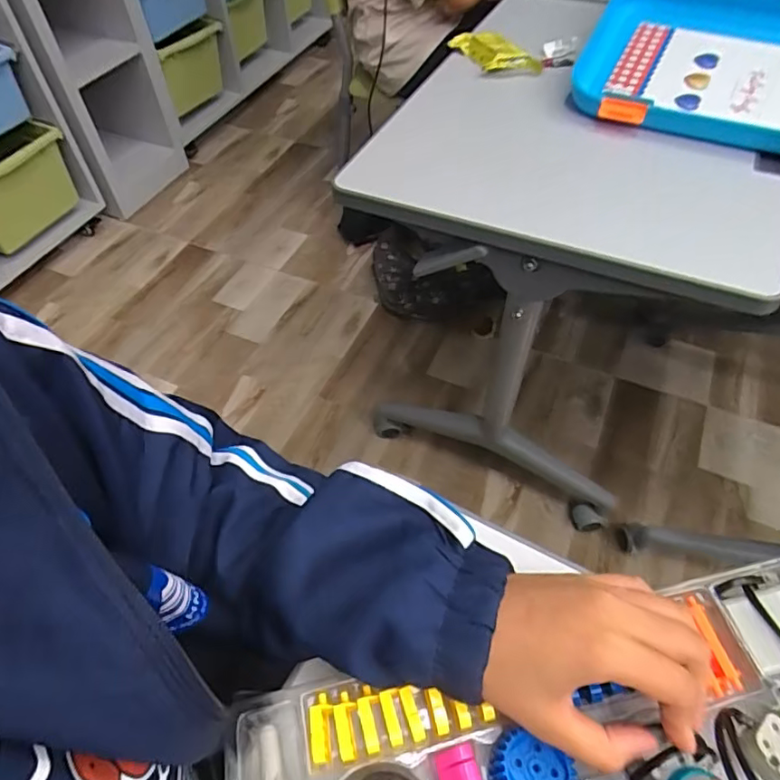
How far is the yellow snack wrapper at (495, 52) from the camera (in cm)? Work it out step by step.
Opposite edges: (447, 43), (543, 68)
True size ≈ 14.5 cm
Apparent size = sqrt((543 - 447)^2 + (68 - 43)^2) = 99 px
Focal length ≈ 550 px
Distance = focal length * true size / apparent size = 550 * 14.5 / 99 = 80.6 cm
